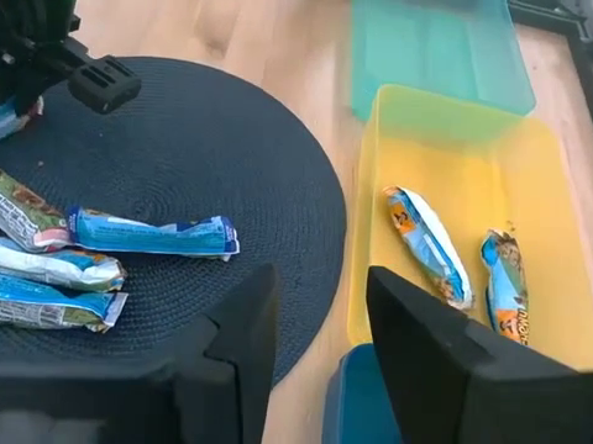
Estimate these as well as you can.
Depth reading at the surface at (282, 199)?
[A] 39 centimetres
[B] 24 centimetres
A
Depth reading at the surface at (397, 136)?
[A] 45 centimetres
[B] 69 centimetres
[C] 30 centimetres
A
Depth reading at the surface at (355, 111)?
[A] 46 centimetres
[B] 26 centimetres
A
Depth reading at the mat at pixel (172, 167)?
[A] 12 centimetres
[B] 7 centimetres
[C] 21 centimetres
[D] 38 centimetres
D
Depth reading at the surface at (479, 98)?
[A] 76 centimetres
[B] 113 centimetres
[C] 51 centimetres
C
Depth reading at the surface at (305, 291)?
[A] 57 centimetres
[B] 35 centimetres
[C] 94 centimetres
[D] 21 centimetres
B
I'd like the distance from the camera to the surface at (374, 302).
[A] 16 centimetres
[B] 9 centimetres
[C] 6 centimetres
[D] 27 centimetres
B
